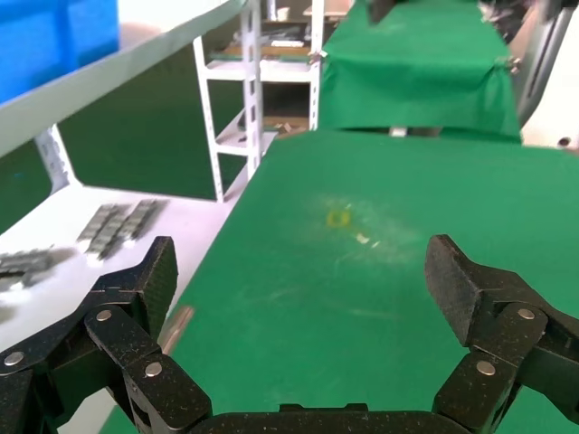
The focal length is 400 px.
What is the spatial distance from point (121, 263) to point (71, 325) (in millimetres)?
603

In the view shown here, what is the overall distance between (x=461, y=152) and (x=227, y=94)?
249.5 centimetres

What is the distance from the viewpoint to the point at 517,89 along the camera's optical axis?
184.3 cm

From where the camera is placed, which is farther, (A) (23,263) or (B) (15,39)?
(A) (23,263)

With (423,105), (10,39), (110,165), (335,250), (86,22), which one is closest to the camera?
(10,39)

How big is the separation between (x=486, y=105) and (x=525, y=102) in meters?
0.661

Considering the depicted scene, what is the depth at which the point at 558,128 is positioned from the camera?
174.1 cm

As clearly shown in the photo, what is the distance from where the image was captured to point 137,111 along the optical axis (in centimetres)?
297.5

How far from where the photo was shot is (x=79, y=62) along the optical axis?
0.881 feet

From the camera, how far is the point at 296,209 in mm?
586

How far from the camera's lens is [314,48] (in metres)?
1.398

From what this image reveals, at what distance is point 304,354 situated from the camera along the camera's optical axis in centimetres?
38.9

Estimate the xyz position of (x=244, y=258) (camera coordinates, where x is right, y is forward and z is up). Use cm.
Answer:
(-5.8, 50.0, -5.3)

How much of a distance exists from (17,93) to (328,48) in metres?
1.233

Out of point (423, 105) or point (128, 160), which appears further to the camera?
point (128, 160)

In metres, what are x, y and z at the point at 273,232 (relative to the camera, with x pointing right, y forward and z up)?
(-0.023, 0.542, -0.022)

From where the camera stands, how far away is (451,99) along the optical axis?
1306 millimetres

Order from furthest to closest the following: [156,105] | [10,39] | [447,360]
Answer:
1. [156,105]
2. [447,360]
3. [10,39]

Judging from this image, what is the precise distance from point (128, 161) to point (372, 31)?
1612 mm

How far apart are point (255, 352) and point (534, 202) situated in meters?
0.478

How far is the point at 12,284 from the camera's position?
605 mm

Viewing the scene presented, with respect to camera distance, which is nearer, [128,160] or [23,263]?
[23,263]

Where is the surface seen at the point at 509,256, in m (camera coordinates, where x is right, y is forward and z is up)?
(0.278, 0.507, -0.050)
